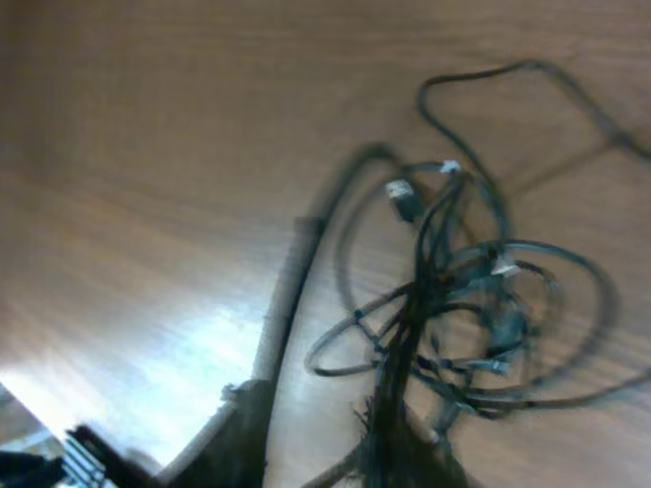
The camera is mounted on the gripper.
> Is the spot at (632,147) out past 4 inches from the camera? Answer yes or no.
Yes.
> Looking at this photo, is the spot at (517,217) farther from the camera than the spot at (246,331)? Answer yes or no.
No.
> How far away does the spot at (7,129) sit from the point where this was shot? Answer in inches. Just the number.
25.4
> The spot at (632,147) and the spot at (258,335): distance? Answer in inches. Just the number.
12.0
